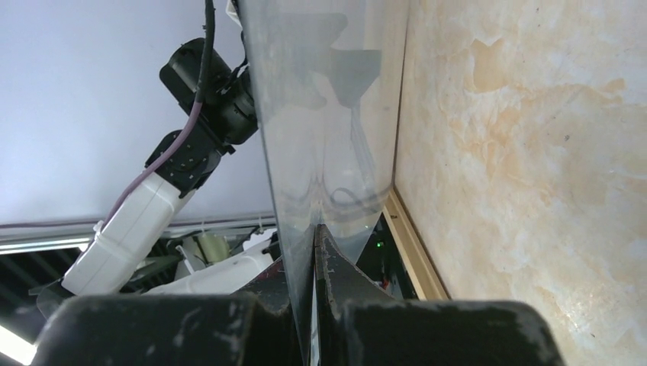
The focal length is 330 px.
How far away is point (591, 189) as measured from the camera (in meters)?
0.121

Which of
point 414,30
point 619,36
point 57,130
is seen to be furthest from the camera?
point 57,130

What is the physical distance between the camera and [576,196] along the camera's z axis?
0.128m

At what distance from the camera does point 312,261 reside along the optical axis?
10.3 centimetres

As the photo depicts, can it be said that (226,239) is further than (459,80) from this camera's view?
Yes

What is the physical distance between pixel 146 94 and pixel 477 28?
0.555 m

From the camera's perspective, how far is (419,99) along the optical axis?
286mm

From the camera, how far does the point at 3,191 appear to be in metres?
0.689

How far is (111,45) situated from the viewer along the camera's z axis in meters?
0.507

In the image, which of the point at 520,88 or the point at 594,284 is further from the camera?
the point at 520,88

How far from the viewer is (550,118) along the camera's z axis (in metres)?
0.137

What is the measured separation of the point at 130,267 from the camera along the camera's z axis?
39.9cm

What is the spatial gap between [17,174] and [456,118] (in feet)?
2.745

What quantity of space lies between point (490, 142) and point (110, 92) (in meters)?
0.609

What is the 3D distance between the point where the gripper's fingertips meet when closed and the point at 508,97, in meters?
0.117

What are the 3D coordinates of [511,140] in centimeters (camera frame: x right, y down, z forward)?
(9.5, -2.3, 16.5)

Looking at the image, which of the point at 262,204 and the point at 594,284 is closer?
the point at 594,284

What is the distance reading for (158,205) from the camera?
0.387 m

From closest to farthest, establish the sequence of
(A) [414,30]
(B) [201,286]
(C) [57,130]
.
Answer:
(A) [414,30] < (B) [201,286] < (C) [57,130]

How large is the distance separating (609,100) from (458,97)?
0.110 metres

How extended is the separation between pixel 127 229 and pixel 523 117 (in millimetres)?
411

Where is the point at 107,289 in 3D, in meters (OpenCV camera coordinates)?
(-0.260, 0.125, 0.392)

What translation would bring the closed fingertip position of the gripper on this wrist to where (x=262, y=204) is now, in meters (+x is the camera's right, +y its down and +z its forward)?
(-0.140, 0.026, 0.635)

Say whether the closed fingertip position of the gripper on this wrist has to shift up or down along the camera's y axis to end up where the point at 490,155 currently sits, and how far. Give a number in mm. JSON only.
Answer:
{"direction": "up", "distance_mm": 37}

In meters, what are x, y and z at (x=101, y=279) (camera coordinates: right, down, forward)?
(-0.265, 0.112, 0.390)

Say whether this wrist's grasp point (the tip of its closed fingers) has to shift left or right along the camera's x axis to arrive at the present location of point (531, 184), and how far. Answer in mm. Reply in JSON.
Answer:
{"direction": "right", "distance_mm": 101}
